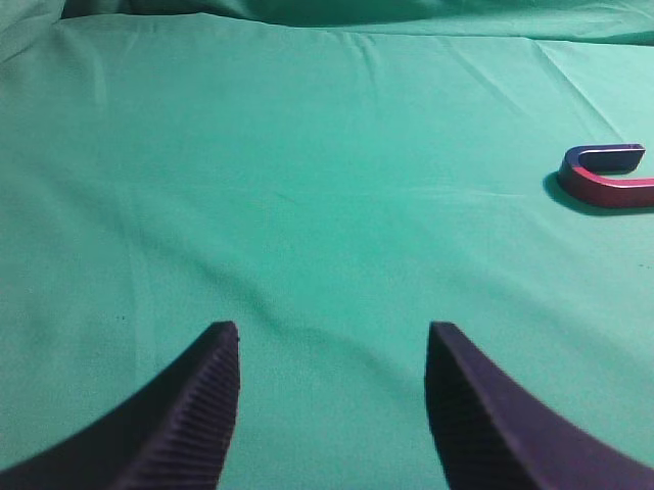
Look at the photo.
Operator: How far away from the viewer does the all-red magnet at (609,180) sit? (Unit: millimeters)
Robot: Looks like 344 millimeters.
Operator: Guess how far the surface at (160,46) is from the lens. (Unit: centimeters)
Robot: Around 51.5 centimeters.
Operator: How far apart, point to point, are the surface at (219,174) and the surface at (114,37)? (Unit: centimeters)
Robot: ~27.8 centimeters
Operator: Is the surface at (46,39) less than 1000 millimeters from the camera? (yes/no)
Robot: Yes.
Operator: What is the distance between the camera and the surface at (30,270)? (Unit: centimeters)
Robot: It's 27.1 centimeters away.
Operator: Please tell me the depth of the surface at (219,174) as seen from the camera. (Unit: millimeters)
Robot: Approximately 351 millimeters.
